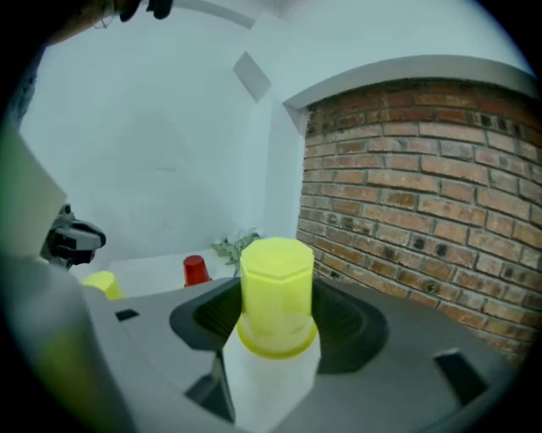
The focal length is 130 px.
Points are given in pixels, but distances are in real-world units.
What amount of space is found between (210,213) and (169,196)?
18.7 centimetres

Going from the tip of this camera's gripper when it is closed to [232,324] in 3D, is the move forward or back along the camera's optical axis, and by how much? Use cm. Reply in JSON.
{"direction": "back", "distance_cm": 3.9}

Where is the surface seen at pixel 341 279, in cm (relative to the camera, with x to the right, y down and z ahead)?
(27.4, 27.0, 46.7)

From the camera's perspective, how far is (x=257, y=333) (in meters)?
0.075

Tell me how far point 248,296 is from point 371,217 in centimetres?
46.7

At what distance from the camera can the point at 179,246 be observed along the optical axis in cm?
47.4

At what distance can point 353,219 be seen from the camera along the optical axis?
43.2 cm

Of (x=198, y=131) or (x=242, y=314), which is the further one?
(x=198, y=131)

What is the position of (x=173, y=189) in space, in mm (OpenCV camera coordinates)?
(-412, -102, 425)

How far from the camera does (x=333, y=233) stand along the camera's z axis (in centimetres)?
50.2

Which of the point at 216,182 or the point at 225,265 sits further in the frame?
the point at 216,182

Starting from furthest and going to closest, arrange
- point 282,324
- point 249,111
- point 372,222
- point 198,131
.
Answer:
1. point 249,111
2. point 198,131
3. point 372,222
4. point 282,324

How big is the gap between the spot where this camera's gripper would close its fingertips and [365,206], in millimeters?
440

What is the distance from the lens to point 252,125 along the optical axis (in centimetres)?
56.1

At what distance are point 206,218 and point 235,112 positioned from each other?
0.527 metres

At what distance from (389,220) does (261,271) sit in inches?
18.14

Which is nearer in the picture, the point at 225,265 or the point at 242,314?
the point at 242,314

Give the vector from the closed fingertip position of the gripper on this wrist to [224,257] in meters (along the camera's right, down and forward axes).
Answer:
(-0.176, 0.098, 0.317)

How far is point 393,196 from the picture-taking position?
1.052 ft

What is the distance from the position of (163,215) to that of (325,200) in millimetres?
675

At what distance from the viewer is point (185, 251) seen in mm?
492

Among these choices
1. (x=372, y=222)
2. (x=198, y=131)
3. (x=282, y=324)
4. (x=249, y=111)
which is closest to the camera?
(x=282, y=324)

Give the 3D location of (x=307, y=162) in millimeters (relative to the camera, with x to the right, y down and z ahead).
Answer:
(153, -254, 582)

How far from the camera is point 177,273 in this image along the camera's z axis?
298 mm

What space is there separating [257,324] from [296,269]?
0.051 meters

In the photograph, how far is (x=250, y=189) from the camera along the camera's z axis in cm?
60.8

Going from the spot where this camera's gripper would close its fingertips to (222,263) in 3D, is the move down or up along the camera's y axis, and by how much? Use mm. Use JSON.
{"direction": "down", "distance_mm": 106}
